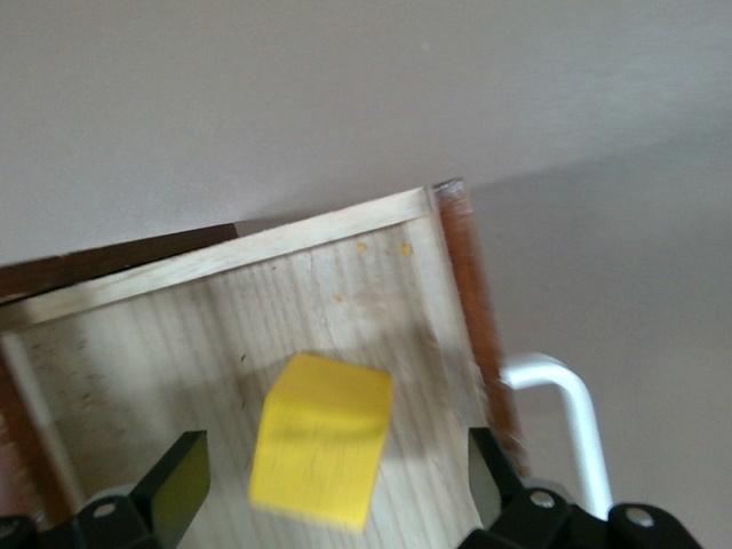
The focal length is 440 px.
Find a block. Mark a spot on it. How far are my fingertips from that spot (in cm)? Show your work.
Where the fingertips would meet: pixel (339, 437), depth ≈ 16.4 cm
Block: pixel (323, 439), depth ≈ 14.8 cm
Forward = object depth - fingertip depth = 14.8 - 16.4 = -1.6 cm
Right of the fingertips ≈ -0.5 cm
Down from the fingertips ≈ -0.5 cm
Total distance = √(forward² + right² + down²) = √((-1.6)² + (-0.5)² + (-0.5)²) = 1.7 cm
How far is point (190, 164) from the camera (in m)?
0.334
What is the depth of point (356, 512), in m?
0.150
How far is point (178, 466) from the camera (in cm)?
12.5
